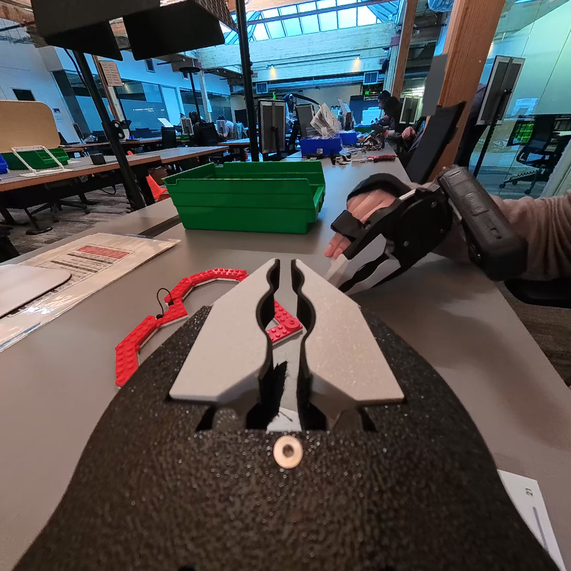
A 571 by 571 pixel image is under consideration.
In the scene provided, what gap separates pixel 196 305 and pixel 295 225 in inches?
9.77

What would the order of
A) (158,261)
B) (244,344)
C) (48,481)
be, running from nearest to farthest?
(244,344)
(48,481)
(158,261)

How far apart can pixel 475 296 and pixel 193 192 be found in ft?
1.558

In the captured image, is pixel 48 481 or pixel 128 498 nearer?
pixel 128 498

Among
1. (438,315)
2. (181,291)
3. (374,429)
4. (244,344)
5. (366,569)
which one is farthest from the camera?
(181,291)

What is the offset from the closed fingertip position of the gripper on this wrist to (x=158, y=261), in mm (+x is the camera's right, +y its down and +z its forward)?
(-209, -24, 244)

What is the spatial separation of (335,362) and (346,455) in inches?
1.05

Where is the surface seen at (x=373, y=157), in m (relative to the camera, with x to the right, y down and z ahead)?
(0.549, -0.796, 1.486)

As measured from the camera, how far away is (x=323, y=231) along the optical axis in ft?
1.551

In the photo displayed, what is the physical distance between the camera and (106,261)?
1.308 feet

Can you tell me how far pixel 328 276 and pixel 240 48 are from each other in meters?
1.590

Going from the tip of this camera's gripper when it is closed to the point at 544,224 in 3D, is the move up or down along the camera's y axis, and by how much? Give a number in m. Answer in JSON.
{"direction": "up", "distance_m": 0.058}

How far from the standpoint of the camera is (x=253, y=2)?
4.678 m

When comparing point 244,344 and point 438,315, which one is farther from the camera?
point 438,315

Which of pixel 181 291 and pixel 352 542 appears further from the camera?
pixel 181 291

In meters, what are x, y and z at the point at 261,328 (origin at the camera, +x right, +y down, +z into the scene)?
(-0.009, 0.015, 0.085)

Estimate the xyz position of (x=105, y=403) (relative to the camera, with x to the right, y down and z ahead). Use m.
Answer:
(-0.145, 0.095, 0.193)

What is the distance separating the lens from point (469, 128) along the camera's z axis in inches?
57.31

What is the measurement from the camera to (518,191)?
3272 millimetres

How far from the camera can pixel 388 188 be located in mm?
263

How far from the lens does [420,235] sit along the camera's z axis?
246 millimetres

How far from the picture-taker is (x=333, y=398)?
0.067 metres

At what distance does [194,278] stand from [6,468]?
22.1 centimetres

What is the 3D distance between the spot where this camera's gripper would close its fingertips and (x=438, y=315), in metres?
0.207

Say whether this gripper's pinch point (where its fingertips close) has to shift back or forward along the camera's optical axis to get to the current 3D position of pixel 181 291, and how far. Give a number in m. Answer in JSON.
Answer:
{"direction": "forward", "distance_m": 0.149}

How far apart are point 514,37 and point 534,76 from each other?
0.620 m

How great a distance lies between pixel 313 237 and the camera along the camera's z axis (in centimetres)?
45.0
